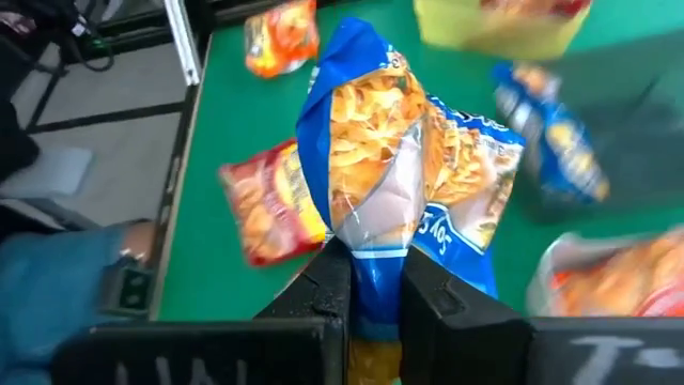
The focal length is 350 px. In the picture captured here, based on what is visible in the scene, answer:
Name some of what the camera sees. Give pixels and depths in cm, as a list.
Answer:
- blue noodle packet (401, 183): 8.5 cm

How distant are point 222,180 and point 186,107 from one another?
0.18 metres

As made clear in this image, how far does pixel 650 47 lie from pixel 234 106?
17.96 inches

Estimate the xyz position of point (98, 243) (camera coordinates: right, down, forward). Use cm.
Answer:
(-42.9, 9.3, 61.7)

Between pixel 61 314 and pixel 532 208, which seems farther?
pixel 61 314

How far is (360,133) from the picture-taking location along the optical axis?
8.6 cm

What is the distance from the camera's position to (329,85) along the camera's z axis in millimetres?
88

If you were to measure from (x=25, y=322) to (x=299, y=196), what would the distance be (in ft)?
1.89

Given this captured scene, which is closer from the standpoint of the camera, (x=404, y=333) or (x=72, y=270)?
(x=404, y=333)

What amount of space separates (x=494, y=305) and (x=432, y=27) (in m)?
0.44

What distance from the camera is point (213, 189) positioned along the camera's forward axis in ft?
1.39

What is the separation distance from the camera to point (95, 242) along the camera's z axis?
62.1cm

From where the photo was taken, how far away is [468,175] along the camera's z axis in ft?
0.34

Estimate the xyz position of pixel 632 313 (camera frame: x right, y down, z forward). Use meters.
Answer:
(0.200, 0.084, 0.237)

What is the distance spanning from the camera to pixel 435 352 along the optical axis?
61 millimetres

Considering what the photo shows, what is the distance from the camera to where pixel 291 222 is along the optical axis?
0.34 m

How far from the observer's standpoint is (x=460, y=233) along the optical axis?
10.3cm

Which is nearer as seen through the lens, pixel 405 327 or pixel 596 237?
pixel 405 327
